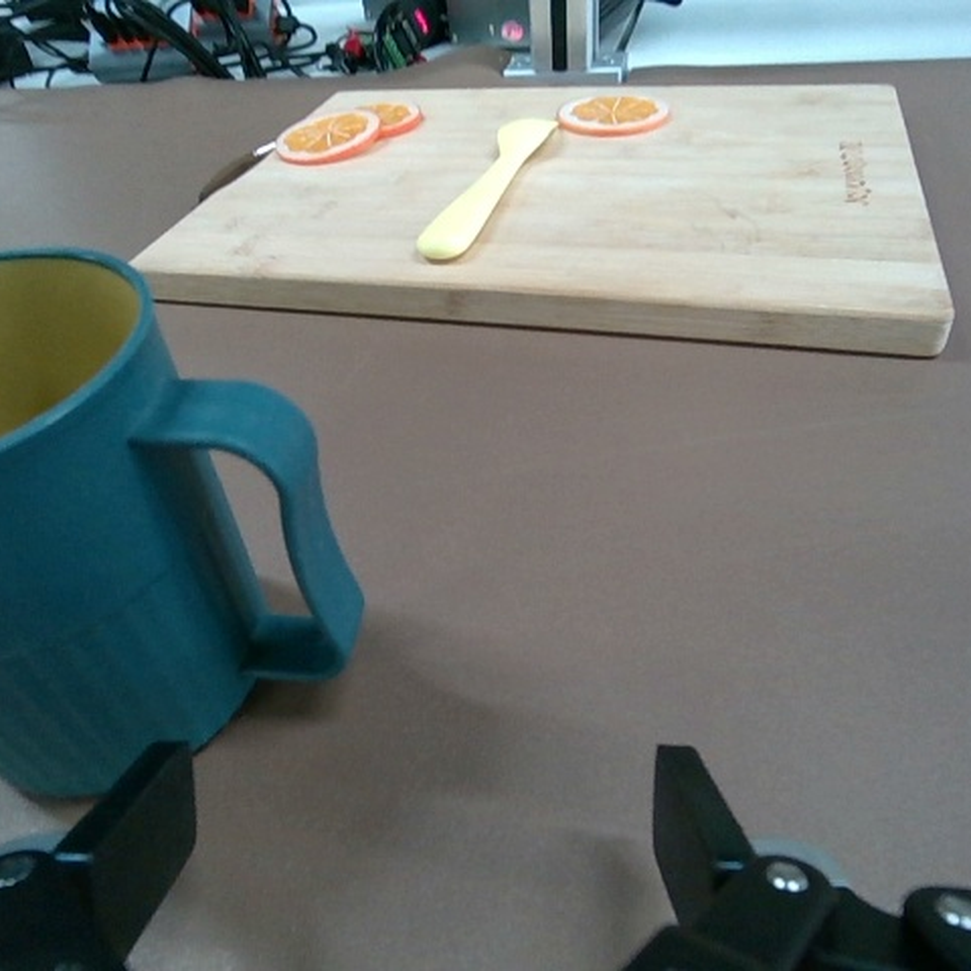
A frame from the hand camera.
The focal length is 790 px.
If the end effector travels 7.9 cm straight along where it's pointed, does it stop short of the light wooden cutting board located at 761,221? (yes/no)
Yes
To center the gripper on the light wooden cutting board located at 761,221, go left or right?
Right
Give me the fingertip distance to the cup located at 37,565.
8.7 cm
